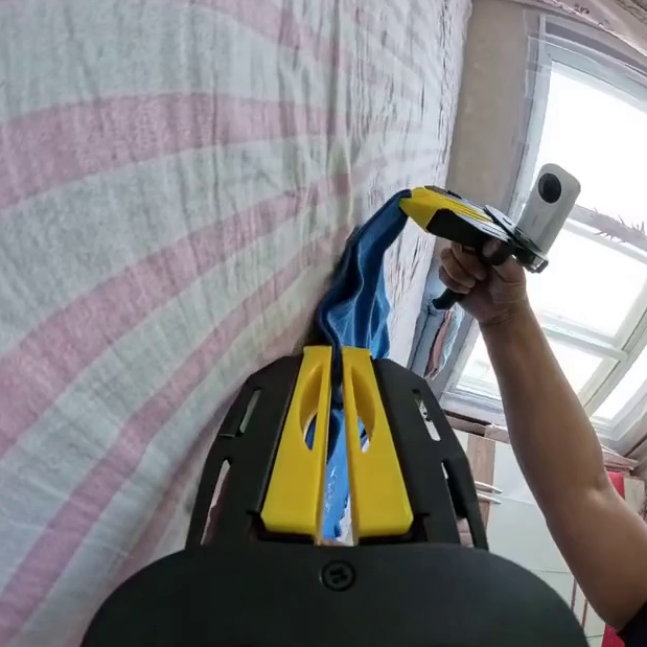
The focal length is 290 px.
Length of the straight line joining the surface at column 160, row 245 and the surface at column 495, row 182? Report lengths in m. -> Best guess: 1.743 m.
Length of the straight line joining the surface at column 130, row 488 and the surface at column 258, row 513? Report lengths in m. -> Best guess: 0.050 m.
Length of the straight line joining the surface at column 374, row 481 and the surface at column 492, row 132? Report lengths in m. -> Best guess: 1.690 m.
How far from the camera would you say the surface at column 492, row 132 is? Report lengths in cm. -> It's about 115.0 cm away.
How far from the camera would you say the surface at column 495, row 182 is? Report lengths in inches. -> 52.0 in, roughly.
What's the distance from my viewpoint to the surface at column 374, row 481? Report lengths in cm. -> Somewhere near 6.7 cm.
